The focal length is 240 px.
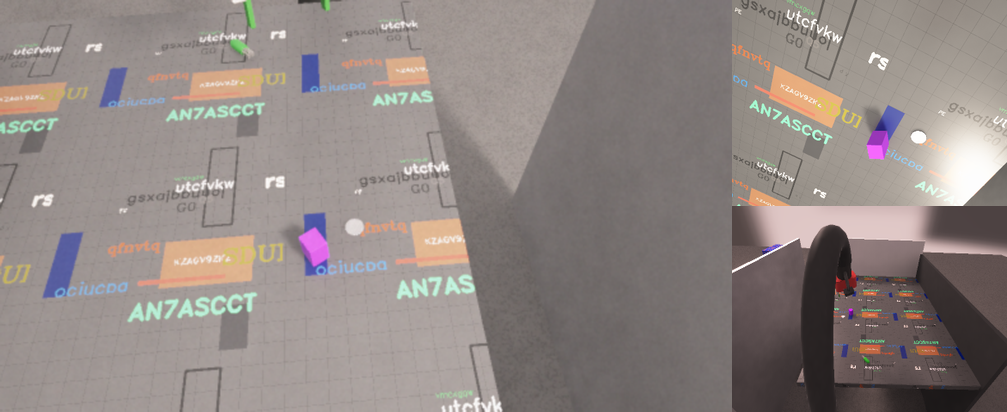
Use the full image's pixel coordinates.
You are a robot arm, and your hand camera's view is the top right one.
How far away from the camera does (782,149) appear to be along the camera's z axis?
0.430 metres

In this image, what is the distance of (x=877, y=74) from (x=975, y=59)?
12.1 centimetres

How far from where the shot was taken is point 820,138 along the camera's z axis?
0.393 meters

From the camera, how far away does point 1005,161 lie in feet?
1.049

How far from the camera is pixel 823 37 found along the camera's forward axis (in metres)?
0.307

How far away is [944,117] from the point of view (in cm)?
31.3

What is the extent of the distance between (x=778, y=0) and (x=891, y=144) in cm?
23.8

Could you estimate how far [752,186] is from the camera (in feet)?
1.660

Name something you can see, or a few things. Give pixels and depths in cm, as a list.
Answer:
- coin [918,136]: 33.7 cm
- block [878,145]: 32.4 cm

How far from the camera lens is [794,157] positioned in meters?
0.432

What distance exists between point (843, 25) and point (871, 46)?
0.132ft

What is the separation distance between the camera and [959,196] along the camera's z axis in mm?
374

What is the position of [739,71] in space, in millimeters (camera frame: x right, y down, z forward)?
(-184, -46, 371)

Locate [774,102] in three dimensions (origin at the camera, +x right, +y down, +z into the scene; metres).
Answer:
(-0.140, -0.001, 0.382)
